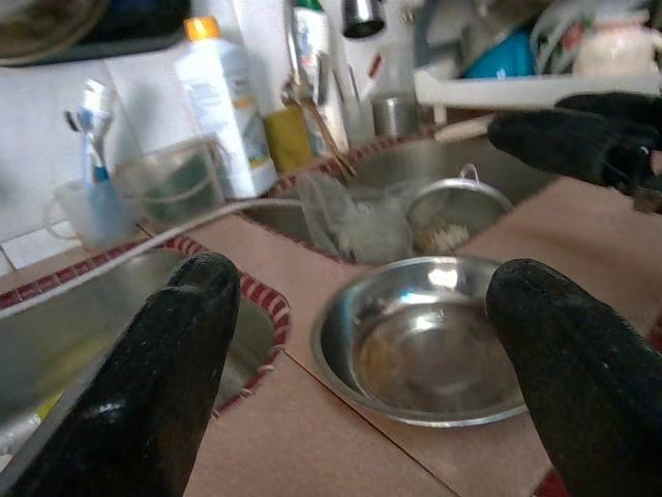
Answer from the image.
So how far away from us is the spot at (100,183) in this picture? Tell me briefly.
Depth: 0.483 m.
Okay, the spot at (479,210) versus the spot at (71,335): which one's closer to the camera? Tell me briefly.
The spot at (71,335) is nearer.
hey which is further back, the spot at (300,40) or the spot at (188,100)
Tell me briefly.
The farther one is the spot at (300,40).
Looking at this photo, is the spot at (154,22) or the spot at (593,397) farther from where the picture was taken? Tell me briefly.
The more distant is the spot at (154,22).
